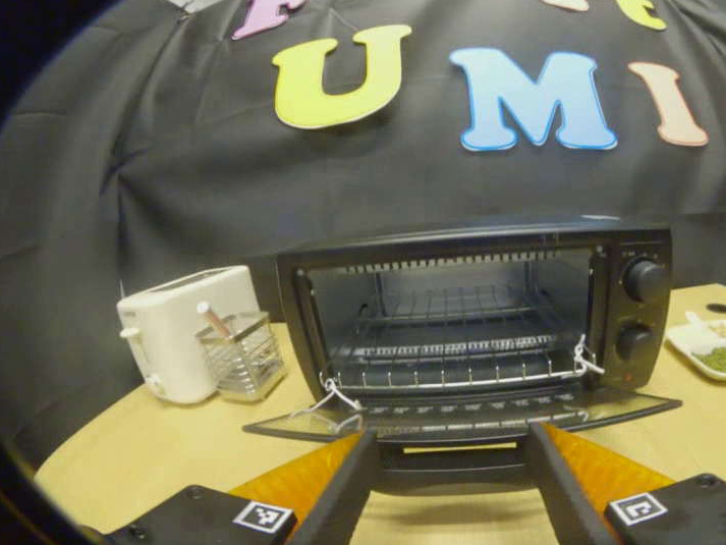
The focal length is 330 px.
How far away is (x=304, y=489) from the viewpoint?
0.089 metres

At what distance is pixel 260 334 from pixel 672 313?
67.9 cm

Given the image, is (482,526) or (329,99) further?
(329,99)

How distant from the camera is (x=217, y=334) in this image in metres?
0.381

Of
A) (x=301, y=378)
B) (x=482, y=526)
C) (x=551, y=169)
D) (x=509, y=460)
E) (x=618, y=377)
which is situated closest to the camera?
(x=509, y=460)

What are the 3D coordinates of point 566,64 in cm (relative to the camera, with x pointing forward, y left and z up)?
(52.2, -44.5, 59.8)

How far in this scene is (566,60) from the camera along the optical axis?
51.9 centimetres

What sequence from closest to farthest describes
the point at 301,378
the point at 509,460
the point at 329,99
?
the point at 509,460, the point at 301,378, the point at 329,99

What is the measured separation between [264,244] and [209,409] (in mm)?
433

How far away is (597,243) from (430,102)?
0.568m

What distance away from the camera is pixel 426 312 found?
0.509 m

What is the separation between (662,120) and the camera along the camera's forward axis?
45.9 centimetres

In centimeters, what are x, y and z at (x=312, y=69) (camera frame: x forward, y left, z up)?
(65.4, 16.3, 56.0)

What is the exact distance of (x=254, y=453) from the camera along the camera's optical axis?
0.928 ft

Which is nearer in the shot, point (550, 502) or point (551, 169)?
point (550, 502)

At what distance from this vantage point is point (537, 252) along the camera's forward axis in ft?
0.744

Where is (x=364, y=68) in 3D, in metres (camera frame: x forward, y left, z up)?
(0.638, 0.033, 0.547)

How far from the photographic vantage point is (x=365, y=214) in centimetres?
67.6

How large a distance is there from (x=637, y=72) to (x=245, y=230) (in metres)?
1.104

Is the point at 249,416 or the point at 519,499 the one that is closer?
the point at 519,499

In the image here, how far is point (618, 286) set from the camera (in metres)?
0.210

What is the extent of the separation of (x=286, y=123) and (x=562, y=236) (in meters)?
0.673

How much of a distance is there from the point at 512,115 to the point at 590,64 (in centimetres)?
31.3
